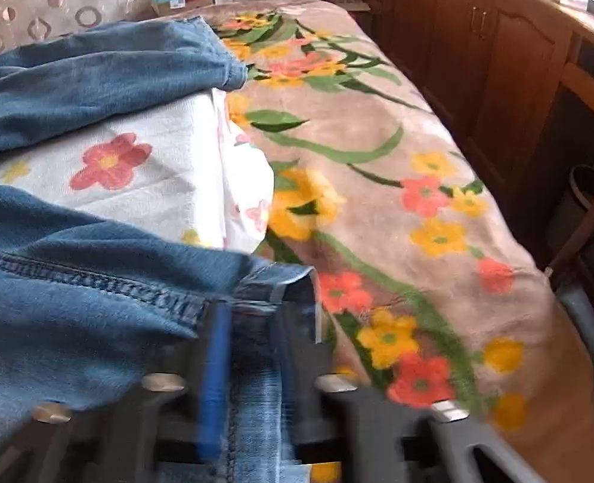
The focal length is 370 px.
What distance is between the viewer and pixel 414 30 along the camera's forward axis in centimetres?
144.1

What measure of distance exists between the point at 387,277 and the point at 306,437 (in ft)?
1.45

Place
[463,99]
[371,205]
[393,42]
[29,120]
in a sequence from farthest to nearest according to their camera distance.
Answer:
[393,42] → [463,99] → [371,205] → [29,120]

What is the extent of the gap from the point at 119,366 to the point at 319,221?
455mm

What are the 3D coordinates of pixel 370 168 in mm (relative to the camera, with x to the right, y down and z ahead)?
(129, -124, 634)

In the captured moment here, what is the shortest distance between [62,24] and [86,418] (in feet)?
7.88

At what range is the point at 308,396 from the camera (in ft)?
0.26

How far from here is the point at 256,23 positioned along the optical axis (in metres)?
1.12

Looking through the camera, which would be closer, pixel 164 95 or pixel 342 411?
pixel 342 411

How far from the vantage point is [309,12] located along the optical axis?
3.956ft

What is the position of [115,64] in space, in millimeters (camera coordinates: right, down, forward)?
(-145, -146, 257)

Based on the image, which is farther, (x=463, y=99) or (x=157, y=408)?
(x=463, y=99)

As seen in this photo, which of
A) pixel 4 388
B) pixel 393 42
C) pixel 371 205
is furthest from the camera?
pixel 393 42

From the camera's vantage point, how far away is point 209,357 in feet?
0.28

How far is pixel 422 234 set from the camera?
53.7 centimetres

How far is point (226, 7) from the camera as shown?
127.7 centimetres

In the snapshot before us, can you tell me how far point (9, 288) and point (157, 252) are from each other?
6.6 centimetres

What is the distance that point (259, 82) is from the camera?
33.11 inches

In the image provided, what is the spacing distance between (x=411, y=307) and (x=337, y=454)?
0.42 meters

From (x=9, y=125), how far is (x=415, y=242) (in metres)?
0.51

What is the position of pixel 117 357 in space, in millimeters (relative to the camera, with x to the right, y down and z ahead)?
(-62, 42, 117)

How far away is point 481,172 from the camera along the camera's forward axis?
1.27 meters

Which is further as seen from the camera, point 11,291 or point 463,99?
point 463,99
